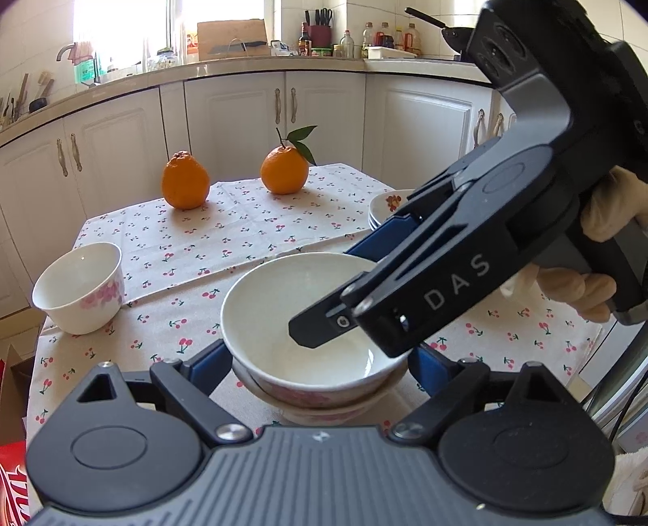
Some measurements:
Is the spot at pixel 433,283 in front of the spot at pixel 416,49, as seen from the camera?
Yes
distance camera the spot at pixel 80,336
Around 22.4 cm.
How far into the scene is the spot at pixel 200,399, counting from the camera?
7.3 cm, roughly.
Could you check if the spot at pixel 452,309 is closer to the camera than 10 cm?
Yes
